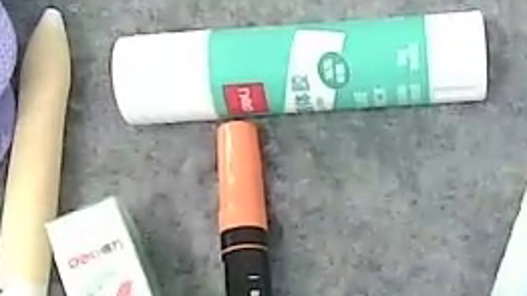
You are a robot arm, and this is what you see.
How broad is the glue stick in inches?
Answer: Something like 0.7 inches.
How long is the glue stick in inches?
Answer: I'd put the glue stick at 3.2 inches.
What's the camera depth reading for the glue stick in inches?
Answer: It's roughly 7.7 inches from the lens.
